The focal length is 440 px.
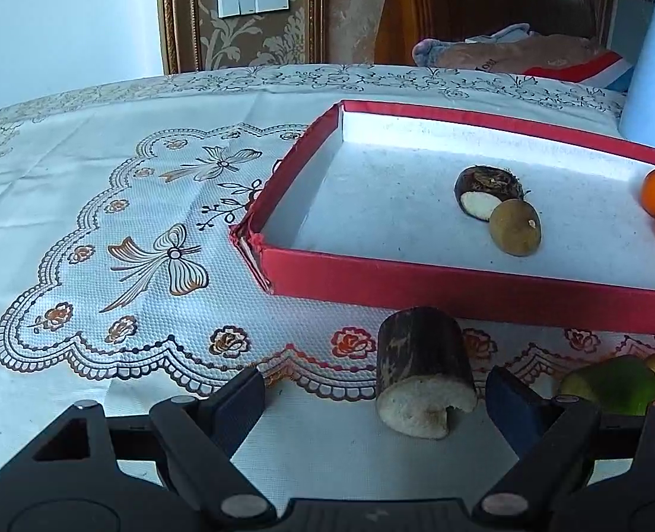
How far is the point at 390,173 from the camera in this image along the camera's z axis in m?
0.301

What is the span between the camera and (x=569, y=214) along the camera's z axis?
260 millimetres

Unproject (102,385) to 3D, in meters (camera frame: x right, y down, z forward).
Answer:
(-0.095, 0.049, 0.165)

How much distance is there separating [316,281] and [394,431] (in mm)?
71

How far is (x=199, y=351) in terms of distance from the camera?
18.2cm

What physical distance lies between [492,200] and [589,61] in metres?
1.505

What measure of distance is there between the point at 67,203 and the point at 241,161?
13.8 cm

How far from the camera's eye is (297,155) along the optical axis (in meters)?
0.259

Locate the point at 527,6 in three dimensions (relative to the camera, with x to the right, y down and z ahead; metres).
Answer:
(0.775, -1.054, 1.434)

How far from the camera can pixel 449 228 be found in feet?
0.812

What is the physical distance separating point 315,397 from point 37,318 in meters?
0.154

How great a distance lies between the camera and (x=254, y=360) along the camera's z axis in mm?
178

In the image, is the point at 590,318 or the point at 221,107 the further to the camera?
the point at 221,107

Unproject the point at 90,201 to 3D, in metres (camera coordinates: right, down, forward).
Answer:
(-0.172, -0.046, 0.287)

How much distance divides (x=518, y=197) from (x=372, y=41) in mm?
1101

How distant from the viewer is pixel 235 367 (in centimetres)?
17.6

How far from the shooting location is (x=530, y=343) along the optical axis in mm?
179

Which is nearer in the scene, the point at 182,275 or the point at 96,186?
the point at 182,275

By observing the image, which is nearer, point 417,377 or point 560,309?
point 417,377

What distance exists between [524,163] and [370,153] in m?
0.120

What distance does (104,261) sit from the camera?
9.13 inches

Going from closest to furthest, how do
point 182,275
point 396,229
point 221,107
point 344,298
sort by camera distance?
point 344,298
point 182,275
point 396,229
point 221,107

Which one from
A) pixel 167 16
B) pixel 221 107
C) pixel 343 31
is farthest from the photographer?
pixel 343 31
